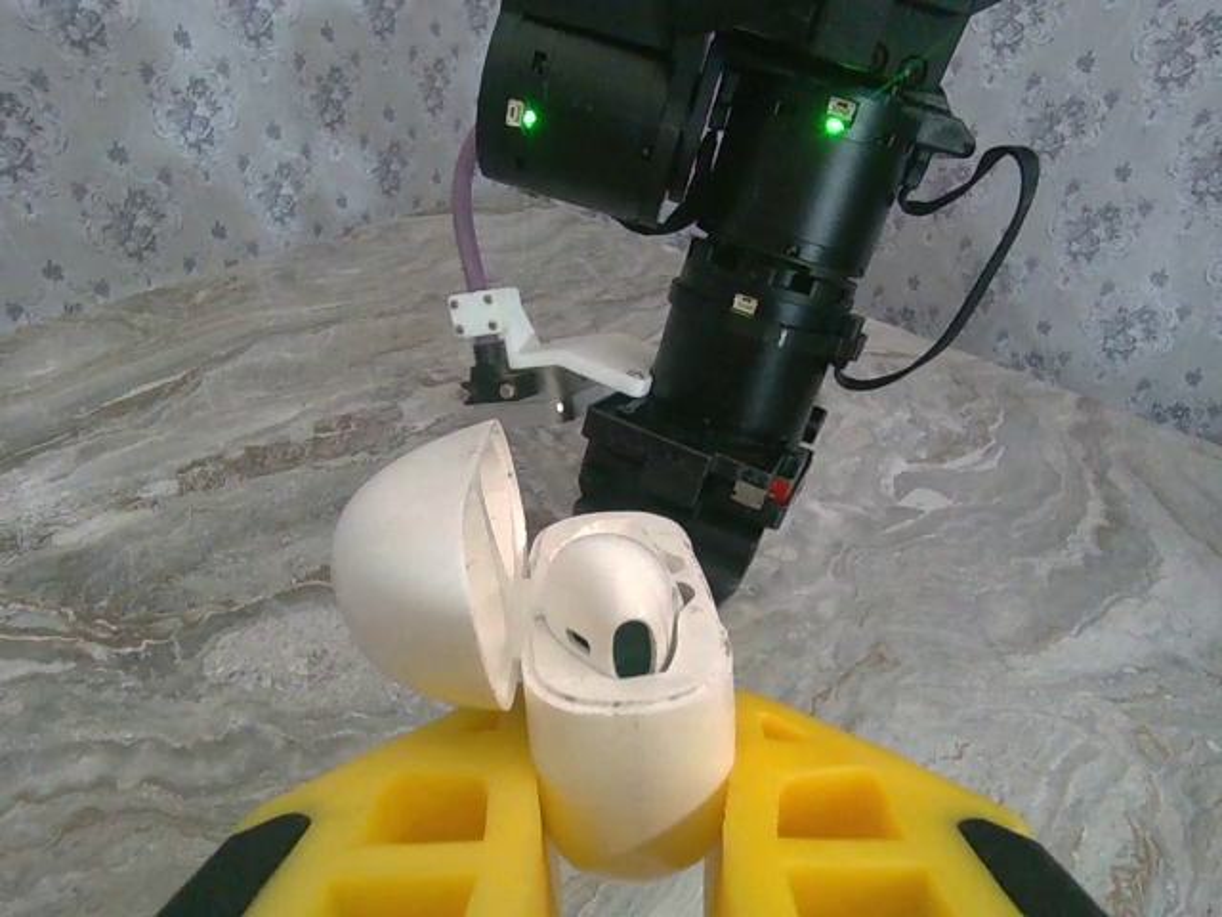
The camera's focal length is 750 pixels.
Operator: Which of these two is further from the camera: the table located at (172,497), the case?
A) the table
B) the case
Robot: A)
Operator: What's the grasp width for the lid?
A) 19 mm
B) 31 mm
Robot: A)
Operator: What's the camera depth reading for the lid?
A) 43 mm
B) 91 mm
C) 63 mm
D) 30 mm
Robot: C)
Operator: Could you work out the distance between the lid located at (424,574) and the case located at (627,717)?
A) 21 mm
B) 10 mm
Robot: A)
